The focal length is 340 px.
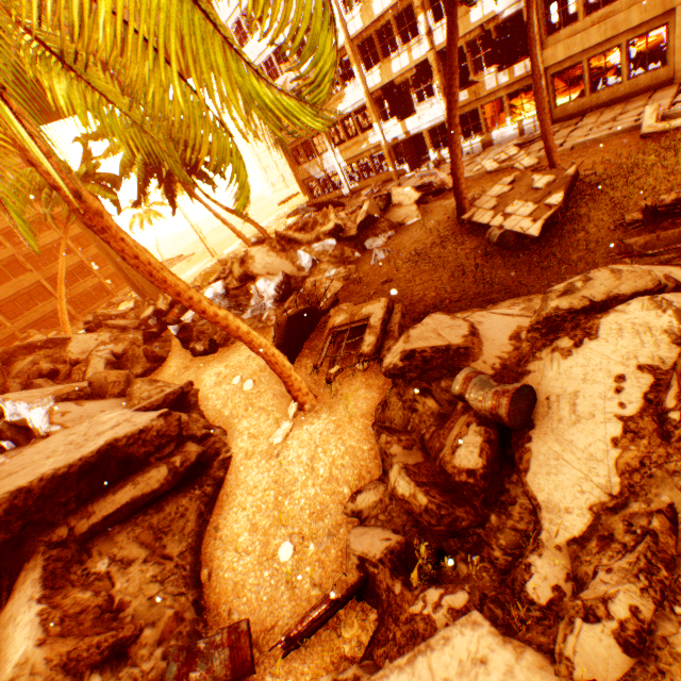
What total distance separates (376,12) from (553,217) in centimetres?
1876

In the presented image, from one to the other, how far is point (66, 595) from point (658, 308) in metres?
7.76

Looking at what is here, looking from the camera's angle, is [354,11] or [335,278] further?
[354,11]

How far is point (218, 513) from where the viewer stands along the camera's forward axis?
6.05 meters

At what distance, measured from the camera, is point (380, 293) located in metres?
10.5

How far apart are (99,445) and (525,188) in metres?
12.9

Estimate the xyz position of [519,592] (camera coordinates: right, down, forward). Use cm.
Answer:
(167, 235, 318)

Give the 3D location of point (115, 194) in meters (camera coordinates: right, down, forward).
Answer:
(-14.23, -9.25, 21.53)

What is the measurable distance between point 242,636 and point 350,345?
581 centimetres

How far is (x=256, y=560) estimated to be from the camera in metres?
5.18

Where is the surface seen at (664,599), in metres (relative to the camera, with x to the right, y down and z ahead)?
(2.21, 1.77, 2.32)

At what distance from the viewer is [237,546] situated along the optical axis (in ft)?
17.9

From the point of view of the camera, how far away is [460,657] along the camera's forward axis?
273cm

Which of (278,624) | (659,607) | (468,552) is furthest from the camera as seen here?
(278,624)

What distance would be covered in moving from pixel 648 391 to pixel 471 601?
8.48ft

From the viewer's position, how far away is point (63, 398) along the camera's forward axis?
9.83 meters

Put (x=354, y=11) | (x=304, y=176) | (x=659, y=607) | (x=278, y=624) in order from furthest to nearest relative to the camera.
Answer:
(x=304, y=176), (x=354, y=11), (x=278, y=624), (x=659, y=607)

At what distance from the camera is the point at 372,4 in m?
19.2

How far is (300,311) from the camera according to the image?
347 inches

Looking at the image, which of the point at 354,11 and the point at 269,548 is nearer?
the point at 269,548

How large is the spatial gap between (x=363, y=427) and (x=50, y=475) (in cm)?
506

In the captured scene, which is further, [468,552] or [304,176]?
[304,176]

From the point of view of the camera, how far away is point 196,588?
195 inches
